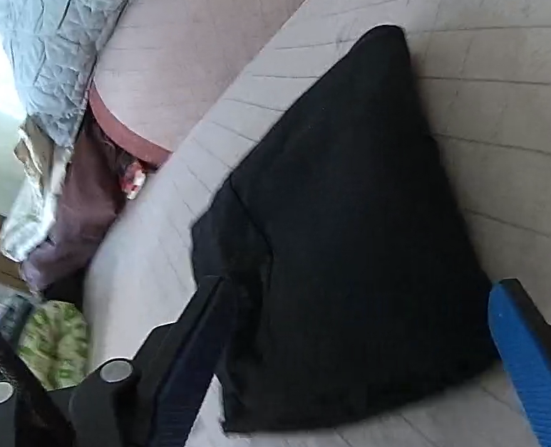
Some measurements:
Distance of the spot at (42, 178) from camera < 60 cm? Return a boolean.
false
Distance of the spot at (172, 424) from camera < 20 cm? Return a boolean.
true
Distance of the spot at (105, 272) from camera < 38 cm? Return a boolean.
false
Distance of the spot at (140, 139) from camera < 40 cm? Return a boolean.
false
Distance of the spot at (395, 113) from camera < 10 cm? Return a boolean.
false
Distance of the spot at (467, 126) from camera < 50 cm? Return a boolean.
true
